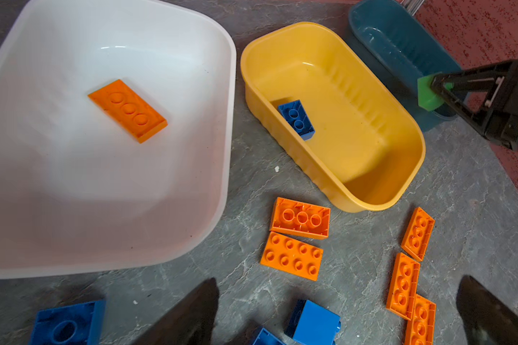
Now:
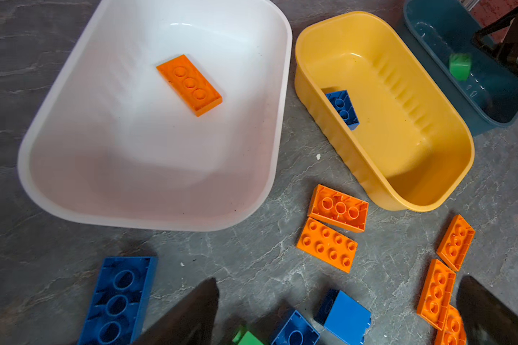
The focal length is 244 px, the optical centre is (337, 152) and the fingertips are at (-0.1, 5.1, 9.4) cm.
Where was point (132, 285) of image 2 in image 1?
[75, 336]
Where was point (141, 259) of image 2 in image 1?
[84, 305]
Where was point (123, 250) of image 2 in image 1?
[63, 299]
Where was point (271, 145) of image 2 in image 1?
[222, 165]
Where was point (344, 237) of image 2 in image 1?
[309, 245]
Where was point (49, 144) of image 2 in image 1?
out of view
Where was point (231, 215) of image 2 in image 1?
[187, 242]
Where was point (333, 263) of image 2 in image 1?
[300, 274]
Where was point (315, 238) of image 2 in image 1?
[279, 252]
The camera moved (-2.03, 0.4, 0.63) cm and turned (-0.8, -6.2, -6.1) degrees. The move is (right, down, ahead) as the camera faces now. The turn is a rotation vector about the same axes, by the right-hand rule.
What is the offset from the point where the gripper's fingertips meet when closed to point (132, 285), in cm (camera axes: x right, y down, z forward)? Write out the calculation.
Same point in image 1: (75, 336)
Lens distortion: small
Corrected for the turn = (75, 336) rotated by (0.8, 6.2, 6.1) degrees = (113, 288)
Shift in x = 113 − 132 = -19 px
Pixels from centre = 113 − 337 = -224 px
Depth = (focal length × move right − pixels from centre × move ahead) / shift = (244 × (-2.03) − (-224) × 0.63) / (-19) = (-495.32 − (-141.12)) / (-19) = -354.2 / (-19) = 18.6 cm
Right of the camera ≈ -15.7 cm
Down from the camera ≈ 9.6 cm
Offset = (right, down, depth) − fingertips = (-15.7, 9.6, 18.6) − (-0.1, 5.1, 9.4) = (-15.6, 4.5, 9.2) cm
Between the fingers? no
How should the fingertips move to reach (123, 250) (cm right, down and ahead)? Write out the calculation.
Same point in image 1: (63, 299)
Lens distortion: small
Corrected for the turn = (63, 299) rotated by (0.8, 6.2, 6.1) degrees = (106, 254)
Shift in x = 106 − 123 = -17 px
Pixels from centre = 106 − 337 = -231 px
Depth = (focal length × move right − pixels from centre × move ahead) / shift = (244 × (-2.03) − (-231) × 0.63) / (-17) = (-495.32 − (-145.53)) / (-17) = -349.79 / (-17) = 20.6 cm
Right of the camera ≈ -18.2 cm
Down from the camera ≈ 7.7 cm
Offset = (right, down, depth) − fingertips = (-18.2, 7.7, 20.6) − (-0.1, 5.1, 9.4) = (-18.1, 2.6, 11.2) cm
Between the fingers? no
